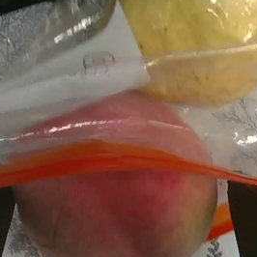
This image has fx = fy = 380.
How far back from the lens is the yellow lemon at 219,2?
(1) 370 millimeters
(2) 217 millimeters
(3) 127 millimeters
3
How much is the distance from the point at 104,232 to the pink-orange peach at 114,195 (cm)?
1.3 centimeters
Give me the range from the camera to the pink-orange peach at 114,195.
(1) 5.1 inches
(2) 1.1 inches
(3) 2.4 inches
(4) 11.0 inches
1
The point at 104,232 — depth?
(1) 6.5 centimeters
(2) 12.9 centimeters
2
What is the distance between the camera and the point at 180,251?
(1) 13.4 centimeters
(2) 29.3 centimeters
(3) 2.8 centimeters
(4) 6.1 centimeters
1
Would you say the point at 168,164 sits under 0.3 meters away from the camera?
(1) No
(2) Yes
2
